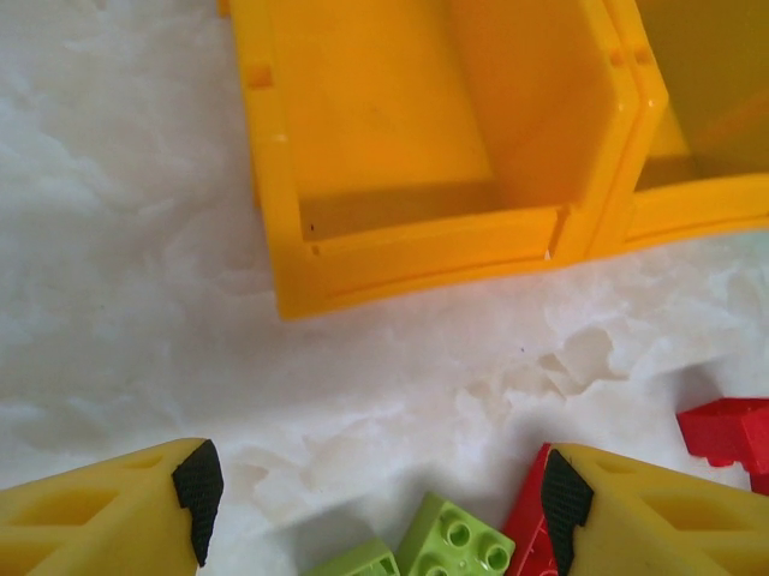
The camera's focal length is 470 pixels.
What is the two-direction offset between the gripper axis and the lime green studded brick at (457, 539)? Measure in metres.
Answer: right 0.027 metres, down 0.077 metres
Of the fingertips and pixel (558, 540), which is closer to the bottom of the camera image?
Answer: pixel (558, 540)
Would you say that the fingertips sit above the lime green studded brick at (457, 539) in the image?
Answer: yes
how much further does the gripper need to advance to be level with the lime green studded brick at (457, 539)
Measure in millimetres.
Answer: 40 millimetres
